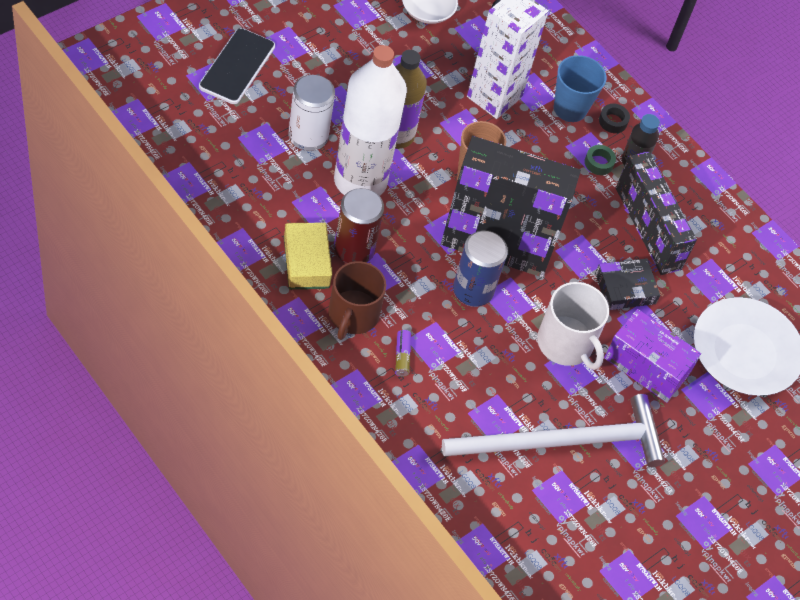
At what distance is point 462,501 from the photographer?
230.9cm

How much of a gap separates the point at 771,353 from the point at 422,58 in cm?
77.8

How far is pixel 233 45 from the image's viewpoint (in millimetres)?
2697

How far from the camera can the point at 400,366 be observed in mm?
2392

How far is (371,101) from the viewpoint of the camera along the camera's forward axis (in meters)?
2.37

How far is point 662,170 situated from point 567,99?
7.93 inches

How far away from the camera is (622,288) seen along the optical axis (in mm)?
2510

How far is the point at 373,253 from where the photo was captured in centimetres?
250.0

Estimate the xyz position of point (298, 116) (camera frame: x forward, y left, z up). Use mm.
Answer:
(2541, 162, 293)

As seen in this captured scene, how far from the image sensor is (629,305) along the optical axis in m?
2.52

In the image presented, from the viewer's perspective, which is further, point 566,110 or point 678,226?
point 566,110

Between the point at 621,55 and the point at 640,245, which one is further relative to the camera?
the point at 621,55

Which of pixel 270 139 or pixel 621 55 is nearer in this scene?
pixel 270 139

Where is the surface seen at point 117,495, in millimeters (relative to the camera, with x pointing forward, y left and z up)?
(3141, 557, -385)

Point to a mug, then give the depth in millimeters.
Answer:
[356,298], 2465 millimeters

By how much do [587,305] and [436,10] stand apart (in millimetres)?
664

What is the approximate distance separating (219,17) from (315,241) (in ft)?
1.67

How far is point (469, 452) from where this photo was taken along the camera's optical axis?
233.6 cm
